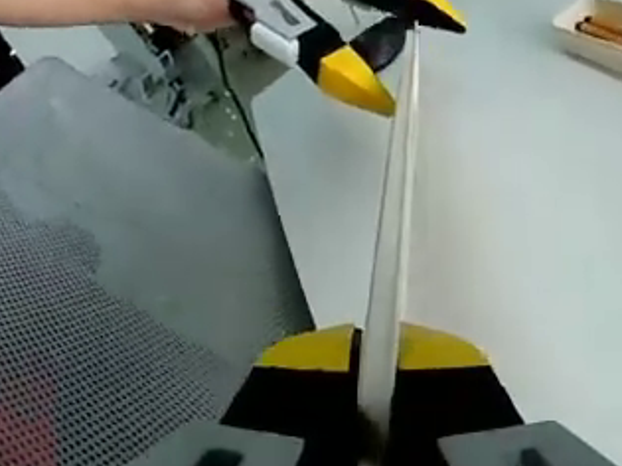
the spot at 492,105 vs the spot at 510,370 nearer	The spot at 510,370.
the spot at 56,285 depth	0.231 meters.
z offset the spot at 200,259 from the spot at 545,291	0.165 meters.
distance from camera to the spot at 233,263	0.362 meters.
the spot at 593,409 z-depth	0.129 meters.
